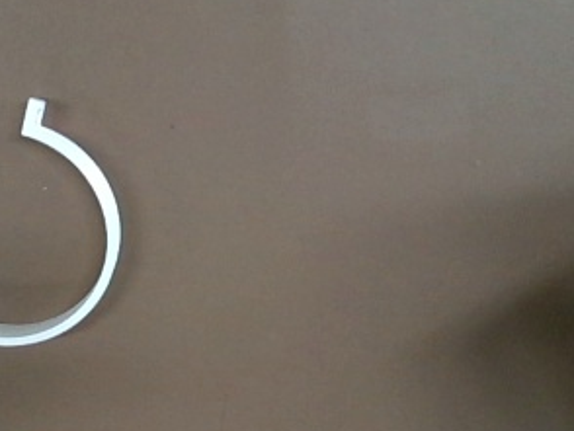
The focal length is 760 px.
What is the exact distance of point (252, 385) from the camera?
1.862ft

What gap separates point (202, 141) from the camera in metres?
0.531

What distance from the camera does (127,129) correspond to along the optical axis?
522 mm

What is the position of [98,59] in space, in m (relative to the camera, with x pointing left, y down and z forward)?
(0.129, -0.107, 0.511)

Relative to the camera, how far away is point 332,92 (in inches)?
21.15

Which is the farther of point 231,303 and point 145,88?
point 231,303

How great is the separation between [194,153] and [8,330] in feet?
0.614

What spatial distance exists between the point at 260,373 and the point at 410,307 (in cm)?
12.1

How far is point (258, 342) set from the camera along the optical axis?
0.562 metres

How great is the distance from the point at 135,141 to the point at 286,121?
105 millimetres

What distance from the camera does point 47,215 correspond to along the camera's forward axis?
20.66 inches

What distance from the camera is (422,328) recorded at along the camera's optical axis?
1.891 ft

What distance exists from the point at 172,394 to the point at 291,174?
7.38 inches

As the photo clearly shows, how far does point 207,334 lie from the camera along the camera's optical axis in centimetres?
55.6

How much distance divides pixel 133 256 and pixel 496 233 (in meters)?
0.262

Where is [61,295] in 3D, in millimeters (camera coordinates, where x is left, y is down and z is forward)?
(165, 58, 536)

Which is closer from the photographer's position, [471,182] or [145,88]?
[145,88]

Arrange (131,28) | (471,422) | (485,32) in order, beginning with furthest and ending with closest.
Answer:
(471,422) > (485,32) > (131,28)

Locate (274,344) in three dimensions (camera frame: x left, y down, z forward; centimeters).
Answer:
(1.1, 9.6, 56.4)

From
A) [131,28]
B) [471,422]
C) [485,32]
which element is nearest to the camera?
[131,28]

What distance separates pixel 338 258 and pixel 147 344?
0.154 meters

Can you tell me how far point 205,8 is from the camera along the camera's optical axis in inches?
20.30

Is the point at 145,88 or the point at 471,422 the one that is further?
the point at 471,422
